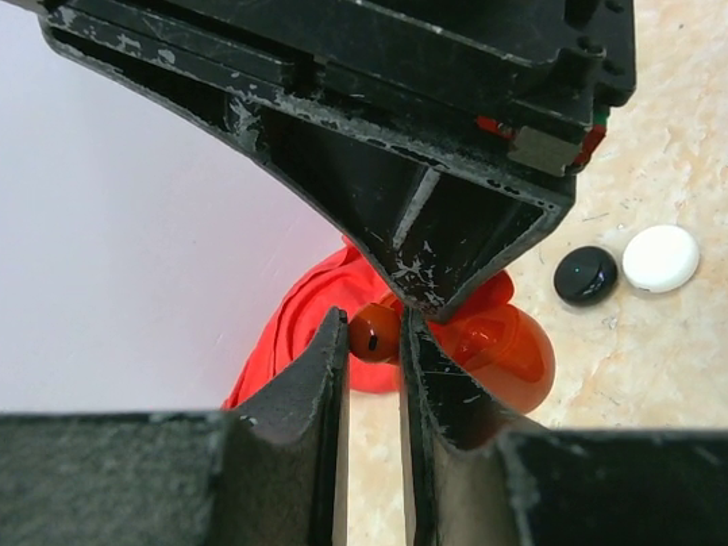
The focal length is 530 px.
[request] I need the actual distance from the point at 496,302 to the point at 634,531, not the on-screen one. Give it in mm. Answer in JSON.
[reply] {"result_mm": 116}
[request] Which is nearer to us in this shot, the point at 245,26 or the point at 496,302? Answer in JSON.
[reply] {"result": "point at 245,26"}
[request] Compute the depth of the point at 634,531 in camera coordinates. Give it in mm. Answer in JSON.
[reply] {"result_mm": 31}
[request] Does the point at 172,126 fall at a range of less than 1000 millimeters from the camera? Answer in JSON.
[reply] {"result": true}
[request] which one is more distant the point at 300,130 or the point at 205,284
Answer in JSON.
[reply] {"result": "point at 205,284"}
